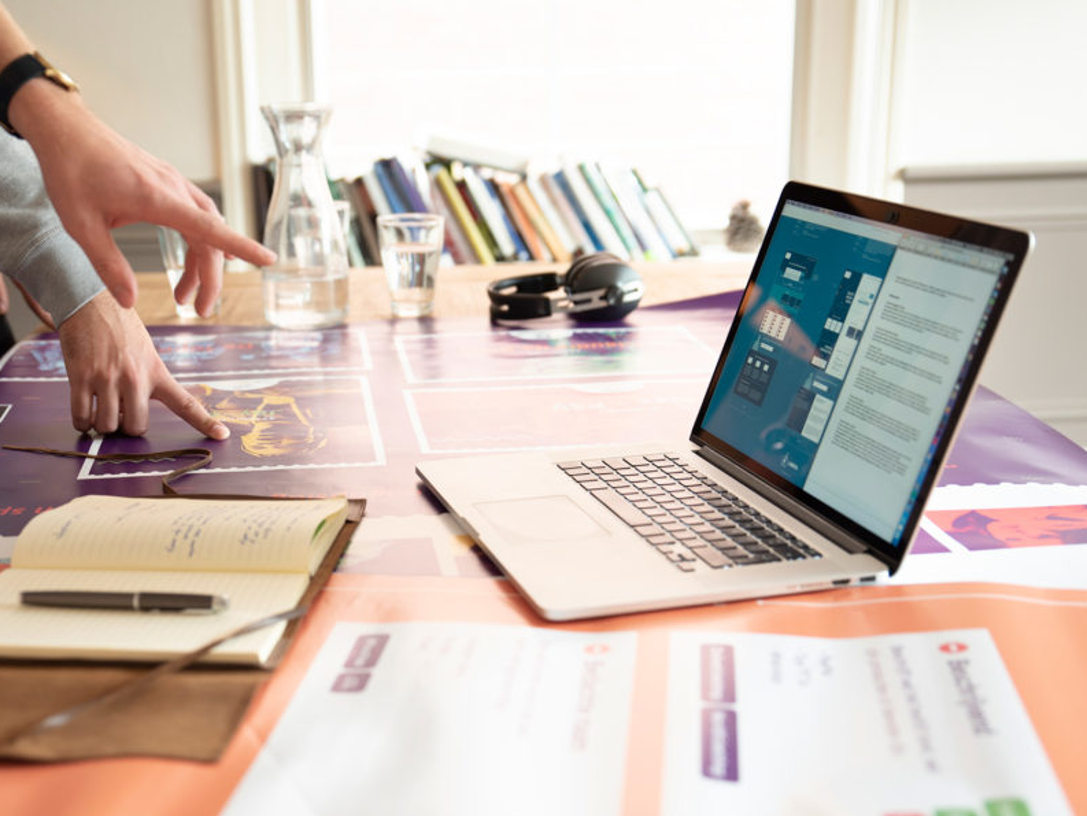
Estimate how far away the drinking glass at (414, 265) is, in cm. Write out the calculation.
Opposite edges: (410, 213), (410, 318)
Real size parallel to the image plane: about 14.7 cm
Apparent size = 318 - 213 = 105 px
Focal length: about 1090 px
Depth = focal length * real size / apparent size = 1090 * 14.7 / 105 = 152.6 cm
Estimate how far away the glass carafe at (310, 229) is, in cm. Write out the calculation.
Opposite edges: (304, 103), (305, 328)
Real size parallel to the image plane: about 29.1 cm
Apparent size = sqrt((305 - 304)^2 + (328 - 103)^2) = 225 px
Depth = focal length * real size / apparent size = 1090 * 29.1 / 225 = 141.0 cm
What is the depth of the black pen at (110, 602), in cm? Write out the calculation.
Opposite edges: (20, 599), (226, 604)
Real size parallel to the image plane: about 11.9 cm
Apparent size = sqrt((226 - 20)^2 + (604 - 599)^2) = 206 px
Depth = focal length * real size / apparent size = 1090 * 11.9 / 206 = 63.0 cm
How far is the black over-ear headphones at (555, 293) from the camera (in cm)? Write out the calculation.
Opposite edges: (487, 289), (643, 287)
Real size parallel to the image plane: about 21.5 cm
Apparent size = sqrt((643 - 487)^2 + (289 - 287)^2) = 156 px
Depth = focal length * real size / apparent size = 1090 * 21.5 / 156 = 150.2 cm
